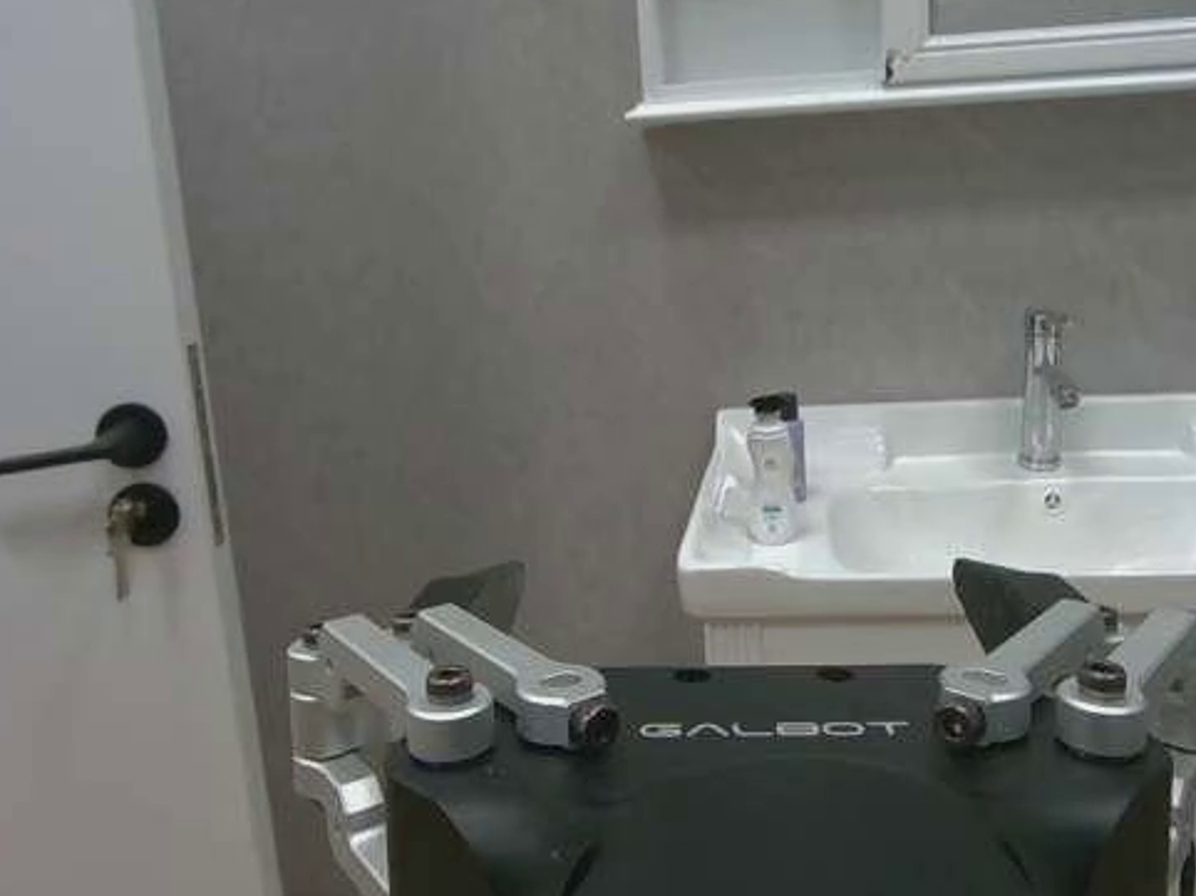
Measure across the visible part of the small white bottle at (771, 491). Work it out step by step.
Actual size ≈ 14.1 cm
Edges: (771, 398), (771, 544)
Size in the image = 544 - 398 = 146 px
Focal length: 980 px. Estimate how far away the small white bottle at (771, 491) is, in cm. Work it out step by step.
Distance = focal length × actual size / size in the image = 980 × 14.1 / 146 = 94.6 cm
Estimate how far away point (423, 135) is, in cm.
118.9
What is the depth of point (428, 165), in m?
1.20
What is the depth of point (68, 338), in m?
0.72
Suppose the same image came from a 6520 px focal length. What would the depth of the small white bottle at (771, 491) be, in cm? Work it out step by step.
Distance = focal length × actual size / size in the image = 6520 × 14.1 / 146 = 629.7 cm
